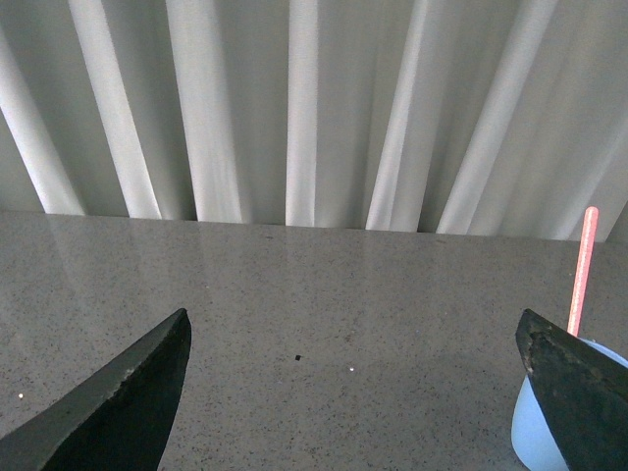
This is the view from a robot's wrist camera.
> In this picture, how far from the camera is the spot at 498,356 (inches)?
16.9
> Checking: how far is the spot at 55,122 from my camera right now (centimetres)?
59.6
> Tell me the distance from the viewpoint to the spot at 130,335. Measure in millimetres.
438
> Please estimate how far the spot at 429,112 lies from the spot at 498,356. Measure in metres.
0.323
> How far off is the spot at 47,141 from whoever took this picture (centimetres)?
59.9
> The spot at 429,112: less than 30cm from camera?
Nope.
